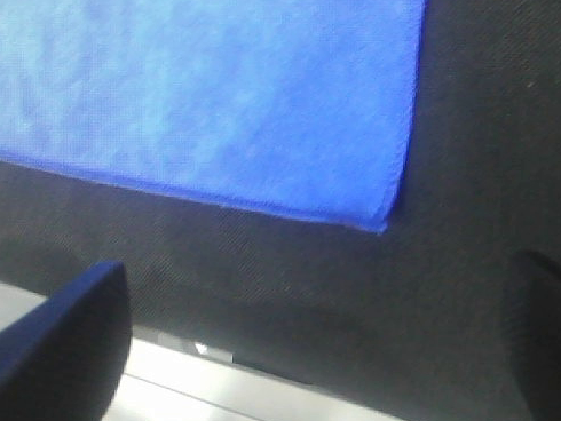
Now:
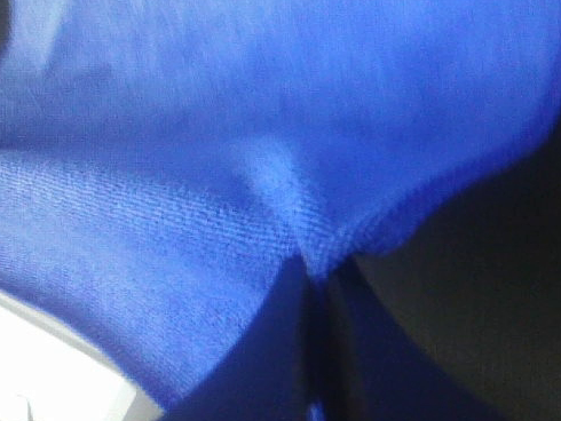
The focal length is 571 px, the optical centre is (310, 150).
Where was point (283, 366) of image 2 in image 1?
on the gripper
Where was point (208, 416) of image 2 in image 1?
on the gripper
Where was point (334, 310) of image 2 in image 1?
on the gripper
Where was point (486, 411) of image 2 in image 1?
on the gripper
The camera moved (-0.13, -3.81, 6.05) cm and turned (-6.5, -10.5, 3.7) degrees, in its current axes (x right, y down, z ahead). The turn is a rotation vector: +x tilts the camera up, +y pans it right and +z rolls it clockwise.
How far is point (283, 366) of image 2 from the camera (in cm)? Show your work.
In image 1: it moves with the camera, so can't triangulate
Depth by eye ≈ 7.7 cm
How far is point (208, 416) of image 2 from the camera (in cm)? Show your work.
In image 1: it moves with the camera, so can't triangulate
Depth by eye ≈ 6.5 cm
